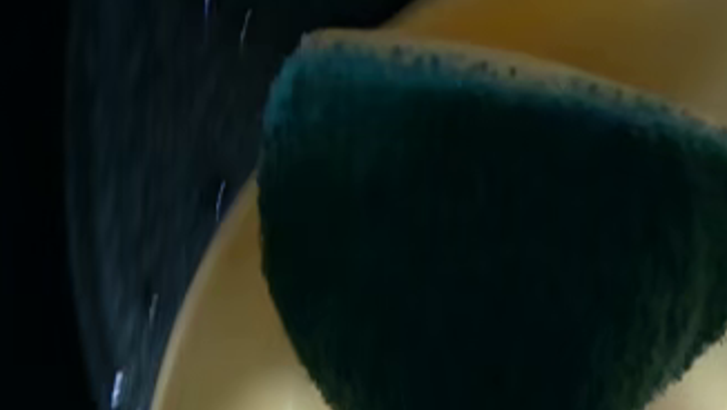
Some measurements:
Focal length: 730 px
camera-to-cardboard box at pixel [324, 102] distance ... Cardboard box not visible.
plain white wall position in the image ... No plain white wall visible.
